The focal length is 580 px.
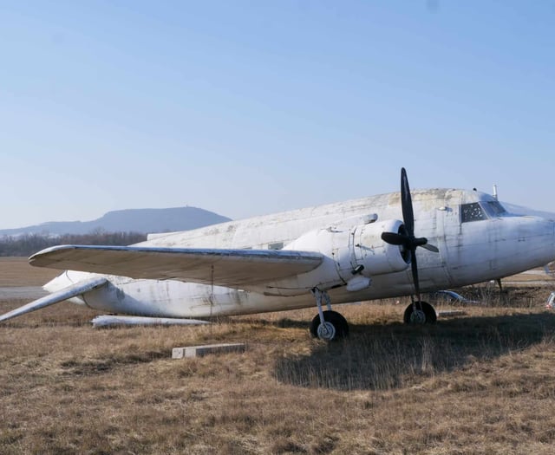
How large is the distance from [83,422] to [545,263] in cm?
1064

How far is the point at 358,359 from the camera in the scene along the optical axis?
11.0 metres

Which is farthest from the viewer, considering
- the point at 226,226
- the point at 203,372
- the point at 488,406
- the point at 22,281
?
the point at 22,281

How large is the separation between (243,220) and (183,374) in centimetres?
676

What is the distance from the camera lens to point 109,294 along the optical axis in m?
18.6

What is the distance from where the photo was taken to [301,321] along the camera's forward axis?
1752 centimetres

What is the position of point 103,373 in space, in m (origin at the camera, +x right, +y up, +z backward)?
(-3.28, -2.75, -10.97)

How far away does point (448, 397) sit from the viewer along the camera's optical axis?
812cm

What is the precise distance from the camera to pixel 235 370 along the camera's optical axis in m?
10.6

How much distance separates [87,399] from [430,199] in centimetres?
939

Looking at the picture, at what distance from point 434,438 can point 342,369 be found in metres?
3.97

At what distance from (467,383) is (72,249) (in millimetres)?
6518

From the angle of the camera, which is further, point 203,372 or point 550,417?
point 203,372

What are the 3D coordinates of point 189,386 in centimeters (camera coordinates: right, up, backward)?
(-143, -257, -942)

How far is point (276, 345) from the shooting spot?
43.3 feet

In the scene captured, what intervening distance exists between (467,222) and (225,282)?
6.00m

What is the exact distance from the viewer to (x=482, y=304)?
20453mm

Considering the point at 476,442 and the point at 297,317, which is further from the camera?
the point at 297,317

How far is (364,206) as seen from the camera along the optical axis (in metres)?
14.8

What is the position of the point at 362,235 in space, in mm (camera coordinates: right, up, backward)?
(1834, -169, -12609)

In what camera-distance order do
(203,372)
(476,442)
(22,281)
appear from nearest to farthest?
(476,442), (203,372), (22,281)

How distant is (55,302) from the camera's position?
17609 mm

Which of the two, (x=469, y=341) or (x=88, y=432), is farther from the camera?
(x=469, y=341)
